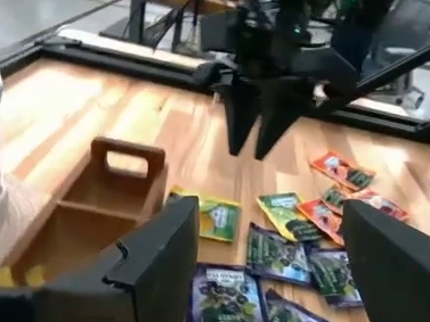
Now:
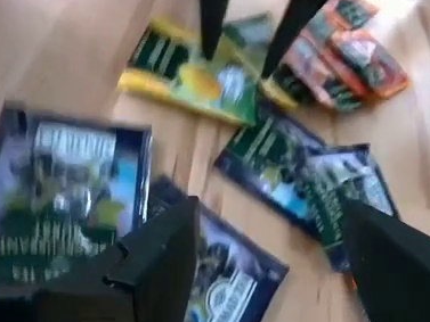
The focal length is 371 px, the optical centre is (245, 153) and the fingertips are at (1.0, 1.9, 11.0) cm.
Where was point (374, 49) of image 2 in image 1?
[378, 200]
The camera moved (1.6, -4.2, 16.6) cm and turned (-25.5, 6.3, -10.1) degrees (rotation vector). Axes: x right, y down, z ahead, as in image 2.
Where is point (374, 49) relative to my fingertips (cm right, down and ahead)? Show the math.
In image 1: (378, 200)
Lens distortion: small
Corrected for the turn = (378, 200) rotated by (25.5, -6.3, 10.1) degrees = (341, 52)
Parallax in x = 341 - 374 = -33 px
Pixels from centre = 341 - 245 = 96 px
Depth = (focal length * move right - pixels from centre * move ahead) / parallax = (371 * 1.6 - 96 * 16.6) / (-33) = (593.6 - 1593.6) / (-33) = -1000 / (-33) = 30.3 cm
Right of the camera = (x - centre x) * depth / focal length = (374 - 245) * 30.3 / 371 = 10.5 cm
Down from the camera = (y - centre y) * depth / focal length = (49 - 153) * 30.3 / 371 = -8.5 cm
Offset = (right, down, depth) - fingertips = (10.5, -8.5, 30.3) - (1.0, 1.9, 11.0) = (9.5, -10.4, 19.3) cm
If I closed now, would that point be between the fingertips? no
